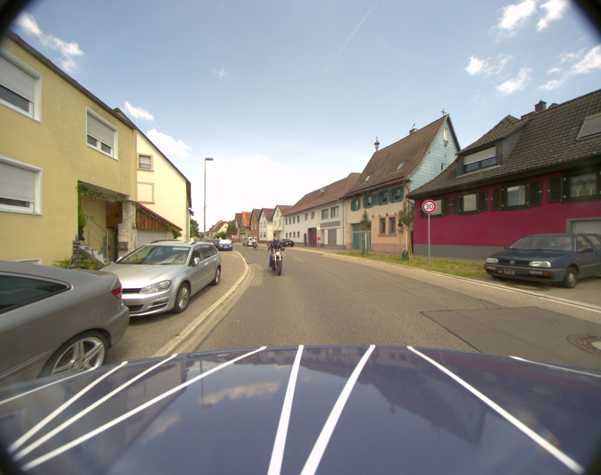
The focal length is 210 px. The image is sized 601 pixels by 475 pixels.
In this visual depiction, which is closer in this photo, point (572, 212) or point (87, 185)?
point (87, 185)

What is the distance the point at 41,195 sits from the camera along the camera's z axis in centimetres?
631

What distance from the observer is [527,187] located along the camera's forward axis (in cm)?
1009

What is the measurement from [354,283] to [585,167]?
10.1 metres

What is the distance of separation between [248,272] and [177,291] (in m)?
6.70

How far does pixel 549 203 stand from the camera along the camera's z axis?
948 cm

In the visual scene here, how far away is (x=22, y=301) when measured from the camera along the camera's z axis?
5.93ft

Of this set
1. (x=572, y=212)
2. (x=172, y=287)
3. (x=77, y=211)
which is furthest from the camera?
(x=572, y=212)

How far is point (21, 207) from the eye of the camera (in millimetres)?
6130

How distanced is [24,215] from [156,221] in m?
6.84

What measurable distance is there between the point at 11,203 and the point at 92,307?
6.73m

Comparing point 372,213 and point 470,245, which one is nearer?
point 470,245

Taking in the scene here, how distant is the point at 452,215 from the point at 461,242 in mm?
1758

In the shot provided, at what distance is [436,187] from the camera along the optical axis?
560 inches

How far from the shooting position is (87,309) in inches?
87.4

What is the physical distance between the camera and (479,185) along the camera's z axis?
11484 millimetres

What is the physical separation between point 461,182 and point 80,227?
59.9 ft

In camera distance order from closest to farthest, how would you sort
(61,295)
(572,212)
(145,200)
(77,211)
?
1. (61,295)
2. (77,211)
3. (572,212)
4. (145,200)

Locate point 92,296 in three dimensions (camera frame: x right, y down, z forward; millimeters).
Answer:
(-2344, 634, 2366)

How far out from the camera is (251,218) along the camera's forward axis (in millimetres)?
68138

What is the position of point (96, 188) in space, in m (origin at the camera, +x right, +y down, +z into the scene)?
(-7.98, -1.97, 8.20)

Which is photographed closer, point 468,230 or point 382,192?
point 468,230

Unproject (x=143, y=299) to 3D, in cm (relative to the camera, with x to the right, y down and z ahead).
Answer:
(-283, 106, 379)
